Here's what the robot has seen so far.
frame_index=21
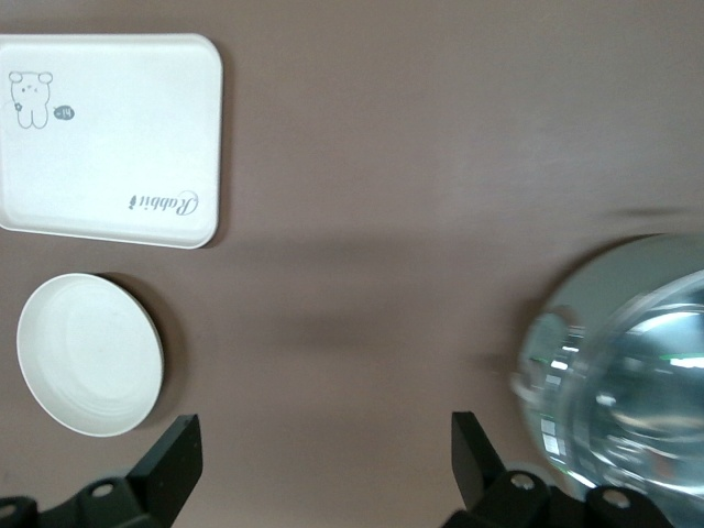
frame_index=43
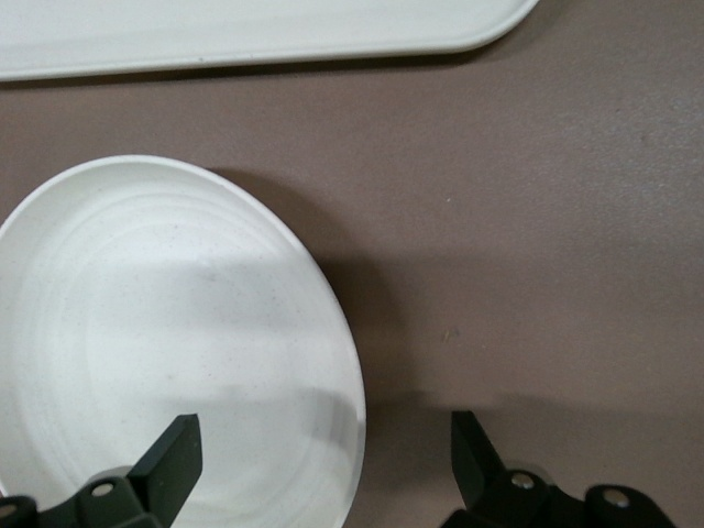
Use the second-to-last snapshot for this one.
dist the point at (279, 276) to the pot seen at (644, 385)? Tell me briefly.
Around 34.2 cm, point to point.
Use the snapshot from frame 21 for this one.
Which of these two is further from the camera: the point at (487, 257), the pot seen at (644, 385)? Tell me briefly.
the point at (487, 257)
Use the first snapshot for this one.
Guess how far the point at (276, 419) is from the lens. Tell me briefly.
About 47.9 cm.
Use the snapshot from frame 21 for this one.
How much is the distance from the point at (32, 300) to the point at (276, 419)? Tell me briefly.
Looks like 32.1 cm.
